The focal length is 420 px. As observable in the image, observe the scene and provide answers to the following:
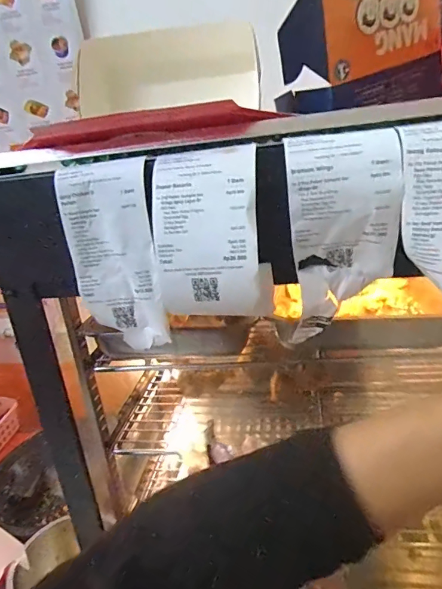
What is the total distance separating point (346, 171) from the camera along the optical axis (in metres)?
0.296

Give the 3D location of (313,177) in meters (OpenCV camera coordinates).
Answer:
(0.067, -0.084, 0.298)

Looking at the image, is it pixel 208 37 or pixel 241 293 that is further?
pixel 208 37

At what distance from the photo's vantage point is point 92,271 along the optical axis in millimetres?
368

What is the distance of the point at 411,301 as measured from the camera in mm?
571

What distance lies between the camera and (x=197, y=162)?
32.1 centimetres

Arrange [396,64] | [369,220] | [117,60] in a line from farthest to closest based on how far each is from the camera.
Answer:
[117,60] → [396,64] → [369,220]

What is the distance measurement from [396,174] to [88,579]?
12.33 inches

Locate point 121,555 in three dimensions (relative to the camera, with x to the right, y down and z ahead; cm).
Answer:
(-5.5, 14.6, 23.2)

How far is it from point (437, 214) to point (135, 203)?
22.5 cm

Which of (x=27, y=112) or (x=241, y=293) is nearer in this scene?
(x=241, y=293)

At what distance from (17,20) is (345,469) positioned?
0.996m

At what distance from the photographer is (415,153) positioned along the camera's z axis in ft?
0.943

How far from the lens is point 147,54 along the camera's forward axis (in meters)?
0.561

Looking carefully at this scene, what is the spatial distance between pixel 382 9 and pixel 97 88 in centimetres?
32.9

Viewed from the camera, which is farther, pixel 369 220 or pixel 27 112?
pixel 27 112

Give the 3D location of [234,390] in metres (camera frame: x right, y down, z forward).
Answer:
(0.021, 0.151, 0.655)

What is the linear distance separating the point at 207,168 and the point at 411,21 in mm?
332

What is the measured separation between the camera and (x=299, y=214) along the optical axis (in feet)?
1.019

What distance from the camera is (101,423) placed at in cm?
53.8

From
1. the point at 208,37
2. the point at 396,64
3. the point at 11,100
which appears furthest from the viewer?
the point at 11,100

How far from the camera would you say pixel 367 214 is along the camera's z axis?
0.993ft

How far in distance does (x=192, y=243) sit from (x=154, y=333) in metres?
0.097
